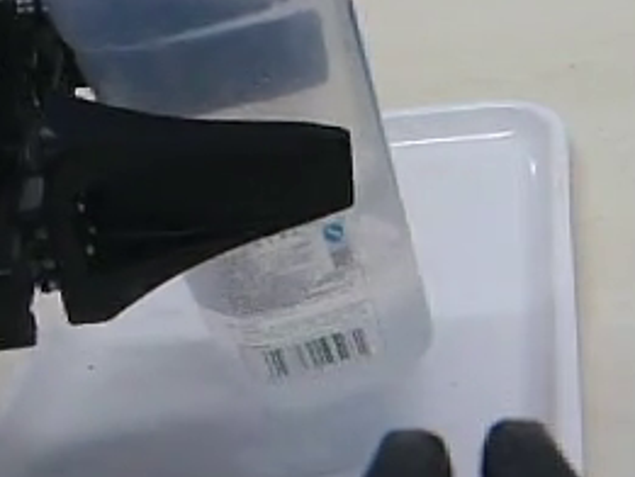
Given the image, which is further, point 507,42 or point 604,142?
point 507,42

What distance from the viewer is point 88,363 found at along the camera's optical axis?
445 mm

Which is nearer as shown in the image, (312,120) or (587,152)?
(312,120)

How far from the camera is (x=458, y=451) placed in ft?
1.23

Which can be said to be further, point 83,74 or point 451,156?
point 451,156

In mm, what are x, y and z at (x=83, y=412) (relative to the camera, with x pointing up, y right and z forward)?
(-60, -80, 423)

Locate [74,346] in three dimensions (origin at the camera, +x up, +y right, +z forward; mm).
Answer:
(-40, -89, 452)

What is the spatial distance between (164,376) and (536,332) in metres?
0.13

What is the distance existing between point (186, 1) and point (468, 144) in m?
0.26

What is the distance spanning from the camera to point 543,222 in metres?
0.46

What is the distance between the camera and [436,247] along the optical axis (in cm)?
46.5

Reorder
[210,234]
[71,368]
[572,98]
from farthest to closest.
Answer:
1. [572,98]
2. [71,368]
3. [210,234]

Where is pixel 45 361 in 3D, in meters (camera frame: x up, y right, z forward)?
(-0.044, -0.097, 0.441)

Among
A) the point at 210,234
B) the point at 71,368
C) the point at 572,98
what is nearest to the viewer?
the point at 210,234

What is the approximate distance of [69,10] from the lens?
0.28 m

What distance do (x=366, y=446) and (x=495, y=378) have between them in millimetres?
50

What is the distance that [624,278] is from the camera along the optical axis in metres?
0.43

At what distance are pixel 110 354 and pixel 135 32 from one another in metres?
0.19

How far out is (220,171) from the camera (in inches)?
11.39

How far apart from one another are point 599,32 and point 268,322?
0.32 m

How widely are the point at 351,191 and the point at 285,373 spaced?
0.08 m

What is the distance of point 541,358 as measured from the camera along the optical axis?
40.1 cm

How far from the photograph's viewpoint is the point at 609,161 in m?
0.49
